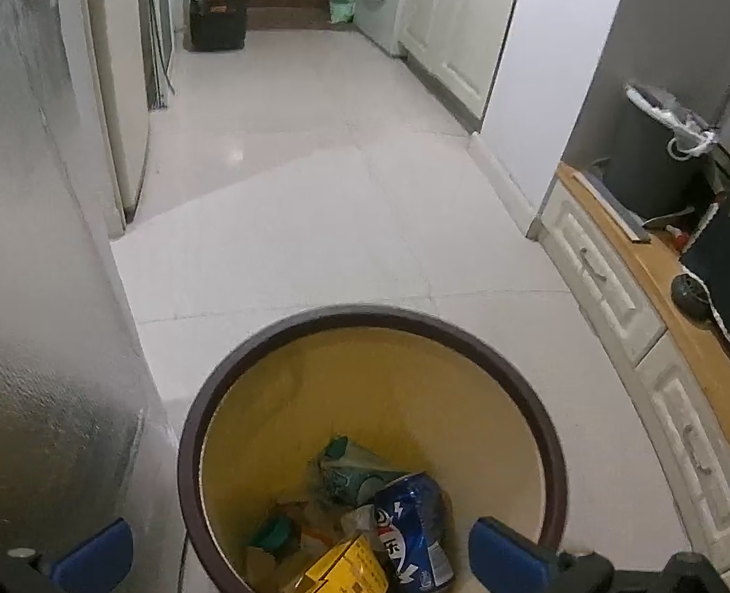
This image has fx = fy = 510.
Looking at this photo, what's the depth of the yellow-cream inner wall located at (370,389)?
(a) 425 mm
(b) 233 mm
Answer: (a)
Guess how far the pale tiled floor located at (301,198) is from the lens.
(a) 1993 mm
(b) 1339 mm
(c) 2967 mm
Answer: (b)
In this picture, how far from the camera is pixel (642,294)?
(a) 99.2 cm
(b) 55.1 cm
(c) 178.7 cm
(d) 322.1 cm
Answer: (a)
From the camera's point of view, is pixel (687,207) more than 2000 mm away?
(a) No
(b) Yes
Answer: (a)
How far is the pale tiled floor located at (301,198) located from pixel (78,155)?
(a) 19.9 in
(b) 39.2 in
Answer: (b)
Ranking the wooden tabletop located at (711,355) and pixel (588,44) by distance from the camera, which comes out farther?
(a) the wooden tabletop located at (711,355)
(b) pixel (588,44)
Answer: (b)
